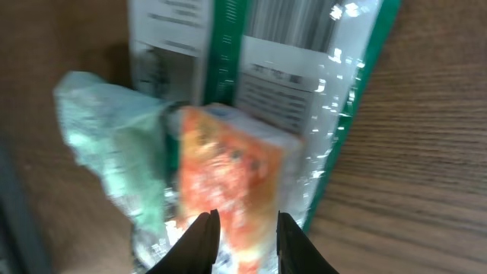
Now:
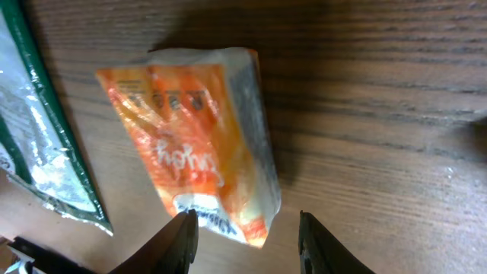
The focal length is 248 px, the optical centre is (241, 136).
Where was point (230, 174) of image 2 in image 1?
moved
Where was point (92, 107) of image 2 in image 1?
[358, 234]
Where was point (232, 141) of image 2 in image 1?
moved
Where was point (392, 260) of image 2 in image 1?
out of view
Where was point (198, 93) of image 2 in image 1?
moved
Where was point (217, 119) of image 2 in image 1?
moved
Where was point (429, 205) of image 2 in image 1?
out of view
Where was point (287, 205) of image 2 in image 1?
out of view
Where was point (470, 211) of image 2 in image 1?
out of view
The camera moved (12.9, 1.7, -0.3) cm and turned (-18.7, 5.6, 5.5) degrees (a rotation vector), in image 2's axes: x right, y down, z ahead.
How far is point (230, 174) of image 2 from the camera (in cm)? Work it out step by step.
Match in image 1: it moved, so can't triangulate
Estimated depth ≈ 8.2 cm
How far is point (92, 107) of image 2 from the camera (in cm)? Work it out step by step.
Match in image 1: (358, 234)
Lens distortion: small
Corrected for the turn = (358, 234) rotated by (18.7, -5.6, -5.5) degrees = (328, 137)
Parallax in x = 328 − 92 = 236 px
Pixels from centre = 328 − 241 = 87 px
Depth = (focal length × move right − pixels from centre × move ahead) / parallax = (248 × 12.9 − 87 × (-0.3)) / 236 = (3199.2 − (-26.1)) / 236 = 3225.3 / 236 = 13.7 cm
